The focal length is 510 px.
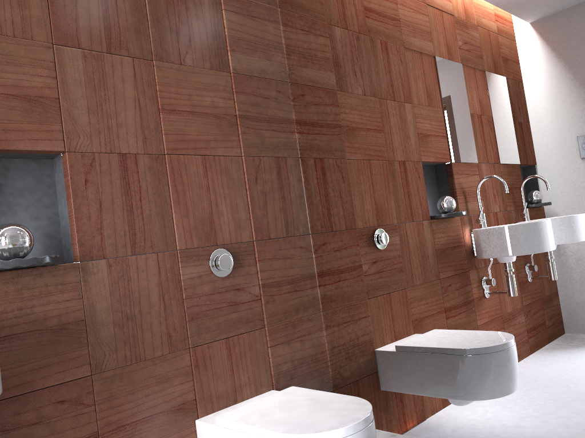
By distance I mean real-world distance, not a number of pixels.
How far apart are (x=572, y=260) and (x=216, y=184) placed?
44.4 inches

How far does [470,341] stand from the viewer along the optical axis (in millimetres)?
1585

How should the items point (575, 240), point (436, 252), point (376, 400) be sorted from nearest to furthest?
point (575, 240) → point (436, 252) → point (376, 400)

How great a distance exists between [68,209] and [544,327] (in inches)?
54.8

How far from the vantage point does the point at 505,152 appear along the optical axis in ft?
4.81

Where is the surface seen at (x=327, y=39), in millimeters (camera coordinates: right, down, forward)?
(134, -685, 1931)

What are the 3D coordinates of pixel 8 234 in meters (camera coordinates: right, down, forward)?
(-0.71, 0.04, 1.27)

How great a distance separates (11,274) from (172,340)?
510 millimetres

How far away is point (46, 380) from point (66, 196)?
51 centimetres

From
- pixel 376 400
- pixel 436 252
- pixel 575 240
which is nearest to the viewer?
pixel 575 240

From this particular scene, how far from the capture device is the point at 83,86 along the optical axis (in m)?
1.51

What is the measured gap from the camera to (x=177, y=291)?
1630 millimetres

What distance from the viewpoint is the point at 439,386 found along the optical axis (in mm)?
1675

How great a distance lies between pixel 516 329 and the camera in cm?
148

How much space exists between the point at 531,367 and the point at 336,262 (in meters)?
0.77

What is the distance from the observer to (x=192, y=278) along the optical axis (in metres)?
1.67

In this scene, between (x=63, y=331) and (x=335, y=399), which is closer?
(x=63, y=331)

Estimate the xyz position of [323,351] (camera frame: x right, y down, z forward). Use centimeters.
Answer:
(12, 53, 202)

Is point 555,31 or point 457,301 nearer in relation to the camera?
point 555,31

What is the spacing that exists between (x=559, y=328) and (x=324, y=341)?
90cm

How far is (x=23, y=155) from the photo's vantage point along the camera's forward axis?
144 centimetres

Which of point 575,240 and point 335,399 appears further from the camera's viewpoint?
point 335,399

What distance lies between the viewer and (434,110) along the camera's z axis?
1624mm
